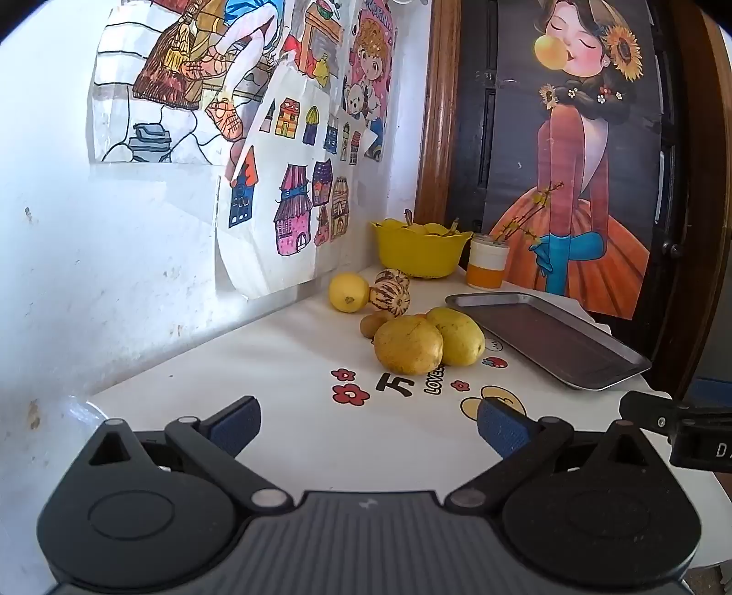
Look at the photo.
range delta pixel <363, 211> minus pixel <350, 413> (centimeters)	39.7
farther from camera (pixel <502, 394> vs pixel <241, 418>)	pixel <502, 394>
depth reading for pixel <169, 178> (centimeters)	21.3
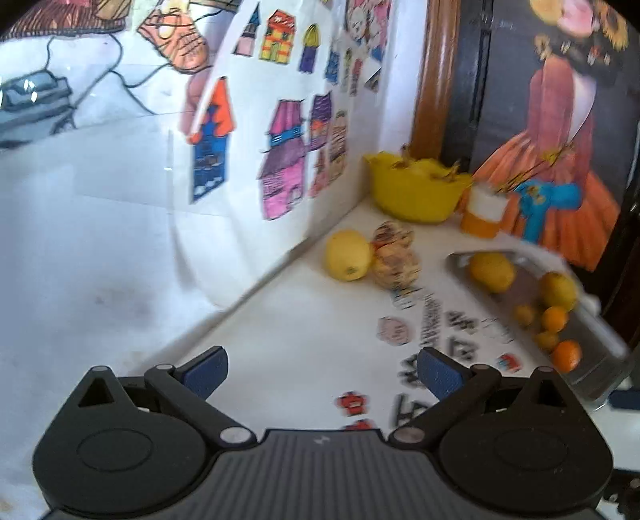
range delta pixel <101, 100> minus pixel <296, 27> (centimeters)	-9.4
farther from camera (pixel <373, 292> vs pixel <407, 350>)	pixel <373, 292>
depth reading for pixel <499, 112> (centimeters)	64.6
